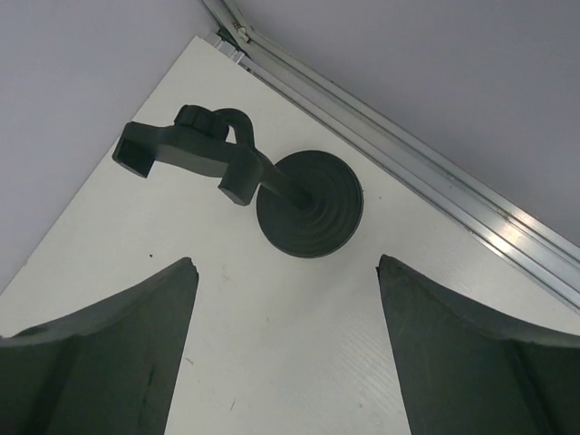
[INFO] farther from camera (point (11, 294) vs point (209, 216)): point (11, 294)
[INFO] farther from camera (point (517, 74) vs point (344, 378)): point (344, 378)
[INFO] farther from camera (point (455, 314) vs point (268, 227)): point (268, 227)
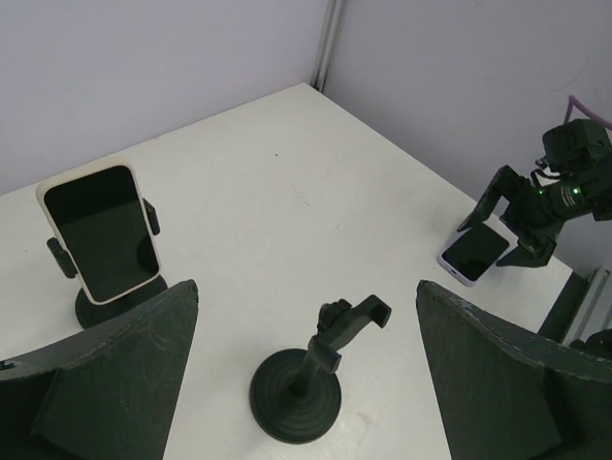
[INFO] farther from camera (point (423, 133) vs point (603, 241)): point (423, 133)
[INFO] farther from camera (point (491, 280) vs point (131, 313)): point (491, 280)
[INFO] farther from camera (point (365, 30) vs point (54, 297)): point (365, 30)
